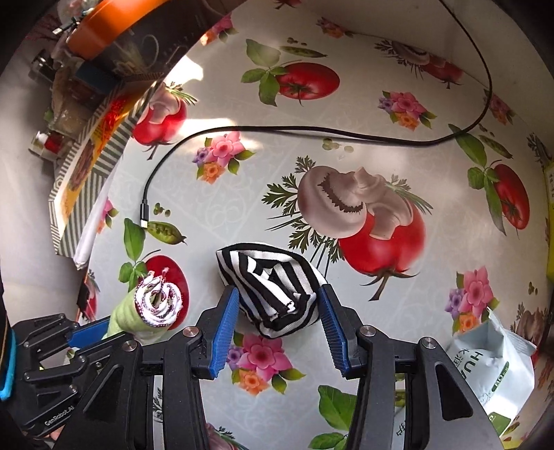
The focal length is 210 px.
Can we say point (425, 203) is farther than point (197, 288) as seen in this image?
No

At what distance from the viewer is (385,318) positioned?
0.396 feet

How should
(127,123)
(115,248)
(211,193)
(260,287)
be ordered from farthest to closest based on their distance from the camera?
1. (127,123)
2. (115,248)
3. (211,193)
4. (260,287)

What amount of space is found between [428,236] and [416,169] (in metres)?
0.053

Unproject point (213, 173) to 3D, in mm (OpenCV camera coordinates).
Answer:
(-55, -54, 176)

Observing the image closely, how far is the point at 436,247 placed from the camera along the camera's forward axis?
0.397 feet

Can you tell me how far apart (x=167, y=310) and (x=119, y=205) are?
15.5cm

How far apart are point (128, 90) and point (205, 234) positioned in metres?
0.393

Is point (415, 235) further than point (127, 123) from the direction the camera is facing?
No

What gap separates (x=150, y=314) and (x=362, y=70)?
29.6 centimetres

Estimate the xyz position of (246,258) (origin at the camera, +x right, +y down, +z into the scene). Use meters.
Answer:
(-0.018, 0.013, 0.125)

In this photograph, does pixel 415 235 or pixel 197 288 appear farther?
pixel 197 288

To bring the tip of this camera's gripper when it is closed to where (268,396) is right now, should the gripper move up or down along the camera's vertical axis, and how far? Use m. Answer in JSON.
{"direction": "down", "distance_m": 0.084}

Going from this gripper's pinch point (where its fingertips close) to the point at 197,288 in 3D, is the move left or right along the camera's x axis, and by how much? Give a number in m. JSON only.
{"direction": "left", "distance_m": 0.064}

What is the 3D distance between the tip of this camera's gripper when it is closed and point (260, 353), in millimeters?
50

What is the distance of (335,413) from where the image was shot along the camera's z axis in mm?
112

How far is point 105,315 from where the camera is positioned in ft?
0.598

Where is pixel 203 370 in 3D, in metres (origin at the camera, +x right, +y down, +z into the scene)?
(-0.026, 0.049, 0.062)

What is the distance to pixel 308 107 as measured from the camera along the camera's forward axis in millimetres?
169

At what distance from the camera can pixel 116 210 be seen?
0.641ft

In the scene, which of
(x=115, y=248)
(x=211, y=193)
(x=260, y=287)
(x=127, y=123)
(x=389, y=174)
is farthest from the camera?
(x=127, y=123)

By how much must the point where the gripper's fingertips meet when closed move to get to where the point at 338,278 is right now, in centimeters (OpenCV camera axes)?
(4.0, -0.8, 0.5)

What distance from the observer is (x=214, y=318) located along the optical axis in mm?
88

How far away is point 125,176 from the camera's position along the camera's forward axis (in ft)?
0.621

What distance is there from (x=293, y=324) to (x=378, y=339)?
5.2 centimetres

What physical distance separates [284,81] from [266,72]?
0.027 meters

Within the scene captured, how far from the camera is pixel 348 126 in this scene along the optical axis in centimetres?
15.6
